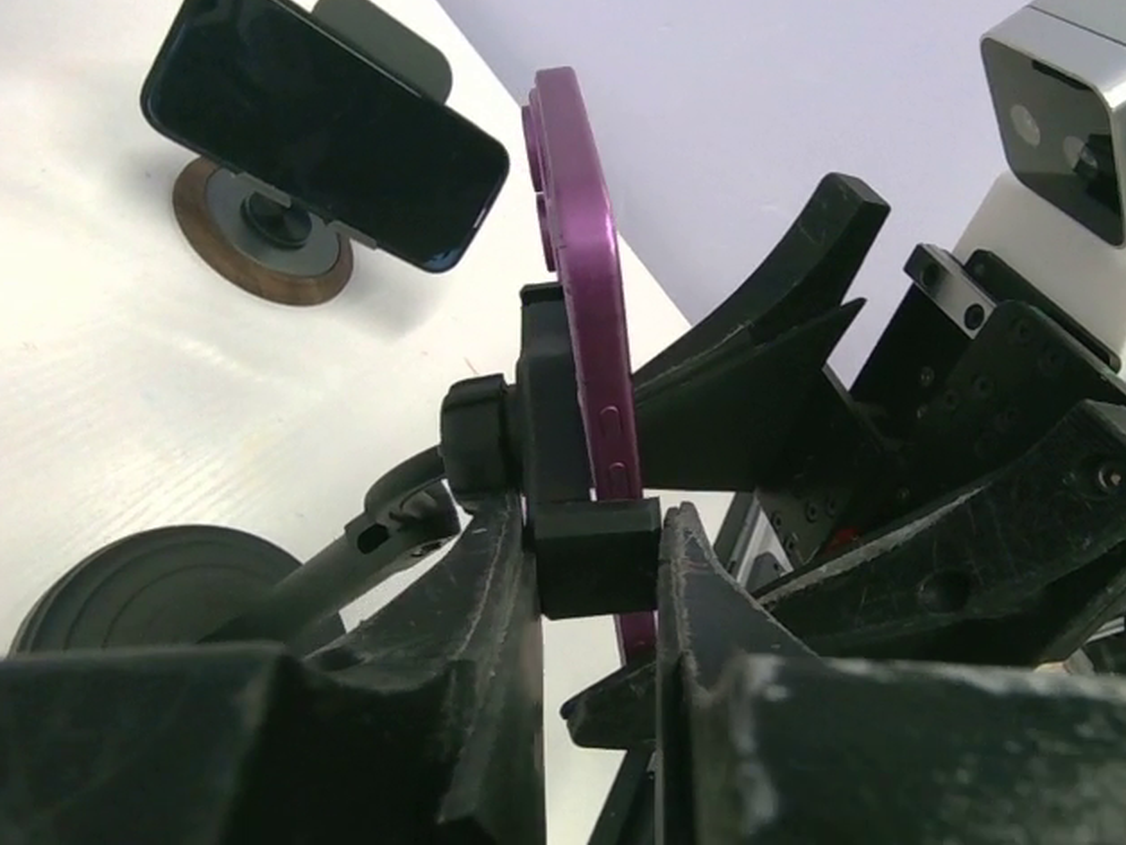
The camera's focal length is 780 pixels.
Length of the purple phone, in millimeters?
78 millimetres
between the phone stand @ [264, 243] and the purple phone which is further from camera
the phone stand
